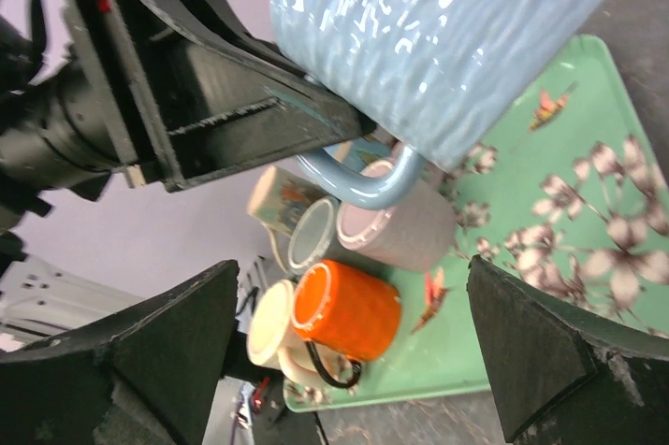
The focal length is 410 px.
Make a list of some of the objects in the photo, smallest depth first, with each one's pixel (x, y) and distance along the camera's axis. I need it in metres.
- pink mug: [413, 235]; 0.381 m
- orange mug: [344, 308]; 0.386 m
- gray mug: [314, 239]; 0.465 m
- patterned mug: [279, 199]; 0.518 m

